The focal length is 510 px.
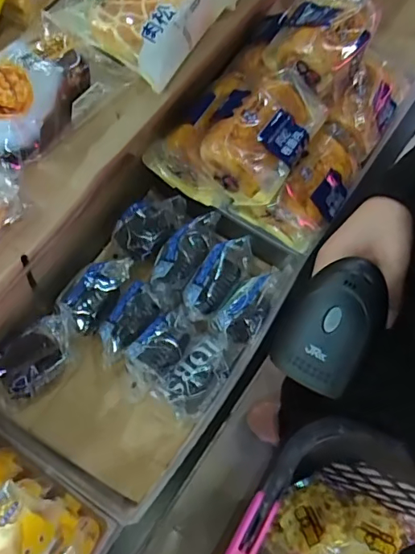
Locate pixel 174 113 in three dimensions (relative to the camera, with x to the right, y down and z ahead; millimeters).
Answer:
(-33, -164, 507)

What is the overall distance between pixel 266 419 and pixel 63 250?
2.912 ft

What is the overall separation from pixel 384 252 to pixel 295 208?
0.493ft

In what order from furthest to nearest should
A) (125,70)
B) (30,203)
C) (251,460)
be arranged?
(251,460) > (125,70) > (30,203)

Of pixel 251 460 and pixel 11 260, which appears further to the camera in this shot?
pixel 251 460

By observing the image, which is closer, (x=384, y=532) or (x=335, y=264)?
(x=335, y=264)

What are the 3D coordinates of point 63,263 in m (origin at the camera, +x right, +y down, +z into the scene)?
(-0.147, -0.014, 0.514)

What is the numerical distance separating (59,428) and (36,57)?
1.114ft

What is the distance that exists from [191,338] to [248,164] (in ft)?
0.596

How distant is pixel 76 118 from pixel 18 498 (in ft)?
0.981

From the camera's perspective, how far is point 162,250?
514mm

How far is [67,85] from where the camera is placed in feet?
1.299

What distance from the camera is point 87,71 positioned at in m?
0.407

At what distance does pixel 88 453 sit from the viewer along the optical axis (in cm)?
50.0

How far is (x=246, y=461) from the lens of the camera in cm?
135.9

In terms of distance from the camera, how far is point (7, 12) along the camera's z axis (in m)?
0.457

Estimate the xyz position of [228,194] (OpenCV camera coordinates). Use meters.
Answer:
(0.022, -0.083, 0.512)

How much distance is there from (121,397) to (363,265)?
0.992ft

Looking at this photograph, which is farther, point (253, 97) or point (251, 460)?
point (251, 460)

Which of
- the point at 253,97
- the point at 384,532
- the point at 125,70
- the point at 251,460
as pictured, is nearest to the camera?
the point at 125,70

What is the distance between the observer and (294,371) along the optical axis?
0.337 m

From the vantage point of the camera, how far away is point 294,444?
0.501 meters

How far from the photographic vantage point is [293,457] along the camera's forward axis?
497mm
